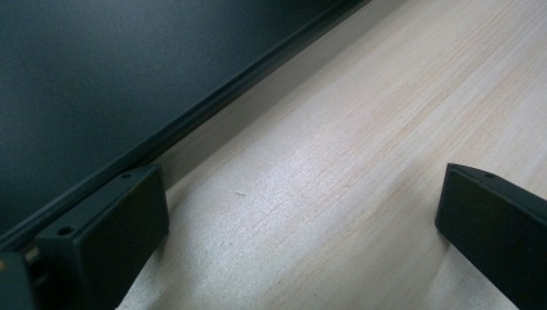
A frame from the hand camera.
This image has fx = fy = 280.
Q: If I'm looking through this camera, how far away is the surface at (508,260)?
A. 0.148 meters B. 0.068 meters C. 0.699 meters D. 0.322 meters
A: B
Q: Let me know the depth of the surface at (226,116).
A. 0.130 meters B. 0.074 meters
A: A
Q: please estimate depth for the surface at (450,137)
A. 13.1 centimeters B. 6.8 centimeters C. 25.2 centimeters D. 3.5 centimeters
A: A
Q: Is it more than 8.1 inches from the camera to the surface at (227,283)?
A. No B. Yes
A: A
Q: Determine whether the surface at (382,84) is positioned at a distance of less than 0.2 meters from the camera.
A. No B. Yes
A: B
